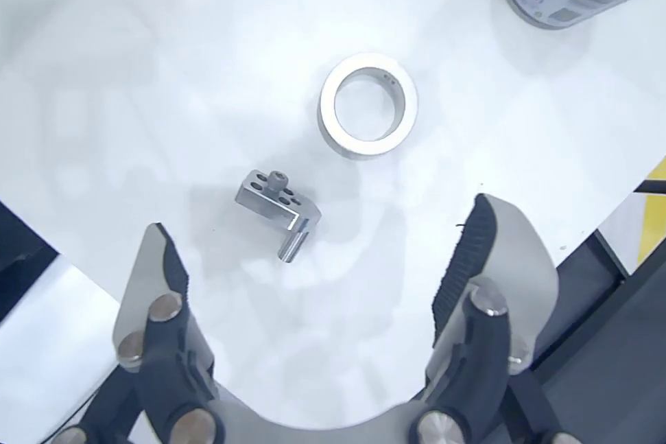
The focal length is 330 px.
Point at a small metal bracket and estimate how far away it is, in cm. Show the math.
Pixel: (276, 199)
Endpoints: (245, 179), (305, 240)
Span in the image = sqrt((305 - 245)^2 + (240 - 179)^2) = 86 px
Physical span ≈ 4.2 cm
Distance from the camera = focal length * physical span / span in the image = 330 * 4.2 / 86 = 16.1 cm
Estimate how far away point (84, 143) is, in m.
0.17
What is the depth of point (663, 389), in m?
0.49
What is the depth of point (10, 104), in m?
0.16
